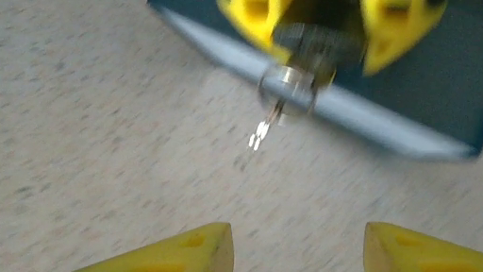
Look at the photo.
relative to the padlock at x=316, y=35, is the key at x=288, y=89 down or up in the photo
down
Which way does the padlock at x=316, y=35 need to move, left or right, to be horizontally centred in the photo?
left
